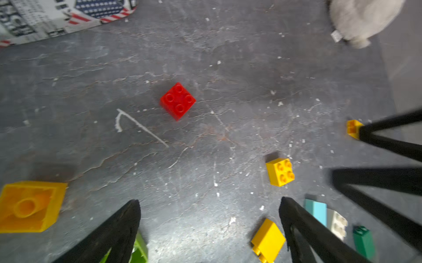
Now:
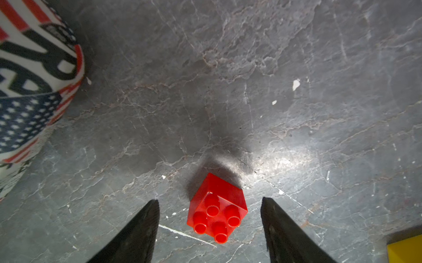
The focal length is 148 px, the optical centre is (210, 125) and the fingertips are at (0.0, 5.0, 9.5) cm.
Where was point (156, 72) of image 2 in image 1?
[162, 32]
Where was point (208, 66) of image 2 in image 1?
[185, 40]
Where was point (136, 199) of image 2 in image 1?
[120, 90]
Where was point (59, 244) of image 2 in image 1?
[11, 114]
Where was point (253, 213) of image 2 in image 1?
[196, 122]
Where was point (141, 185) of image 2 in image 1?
[129, 82]
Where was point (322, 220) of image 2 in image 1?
[233, 137]
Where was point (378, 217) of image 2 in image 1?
[258, 142]
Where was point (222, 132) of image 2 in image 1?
[187, 69]
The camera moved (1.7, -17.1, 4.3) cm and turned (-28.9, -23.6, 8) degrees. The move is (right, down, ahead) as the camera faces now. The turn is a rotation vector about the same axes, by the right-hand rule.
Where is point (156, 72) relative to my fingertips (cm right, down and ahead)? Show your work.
Match in image 1: (162, 32)
Lens distortion: small
Without the rotation = (162, 32) rotated by (28.9, 23.6, -8) degrees = (189, -108)
Shift in y = -108 − 72 = -180 px
Pixels from centre = -108 − 125 = -233 px
Depth = (focal length × move down − pixels from centre × move ahead) ÷ shift = (148 × (-17.1) − (-233) × 4.3) ÷ (-180) = (-2530.8 − (-1001.9)) ÷ (-180) = -1528.9 ÷ (-180) = 8.5 cm
Right of the camera = (x − centre x) × depth ÷ focal length = (156 − 210) × 8.5 ÷ 148 = -3.1 cm
Down from the camera = (y − centre y) × depth ÷ focal length = (72 − 125) × 8.5 ÷ 148 = -3.0 cm
From the fingertips = (right, down, depth) − fingertips = (-3.1, -3.0, 8.5) − (0.0, 5.0, 9.5) = (-3.1, -8.0, -1.0) cm
Between the fingers? no
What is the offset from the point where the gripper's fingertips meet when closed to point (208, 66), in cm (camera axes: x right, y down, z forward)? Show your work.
Match in image 1: (185, 40)
Lens distortion: small, but non-square pixels can throw off triangulation
Depth ≈ 9.1 cm
Right of the camera = (x − centre x) × depth ÷ focal length = (208 − 210) × 9.1 ÷ 148 = -0.1 cm
Down from the camera = (y − centre y) × depth ÷ focal length = (66 − 125) × 9.1 ÷ 148 = -3.6 cm
From the fingertips = (right, down, depth) − fingertips = (-0.1, -3.6, 9.1) − (0.0, 5.0, 9.5) = (-0.1, -8.6, -0.4) cm
Between the fingers? no
